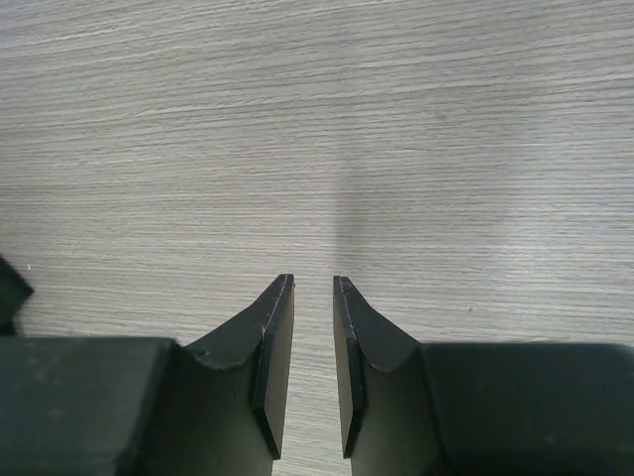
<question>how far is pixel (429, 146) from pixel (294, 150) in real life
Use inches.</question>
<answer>2.9 in</answer>
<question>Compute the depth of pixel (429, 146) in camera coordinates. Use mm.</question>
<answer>206 mm</answer>
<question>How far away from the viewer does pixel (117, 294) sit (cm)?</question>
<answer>27.2 cm</answer>
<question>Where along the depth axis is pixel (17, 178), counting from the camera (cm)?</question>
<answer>27.8 cm</answer>
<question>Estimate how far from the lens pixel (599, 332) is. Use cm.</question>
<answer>19.9 cm</answer>
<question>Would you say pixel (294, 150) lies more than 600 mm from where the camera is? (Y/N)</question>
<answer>N</answer>
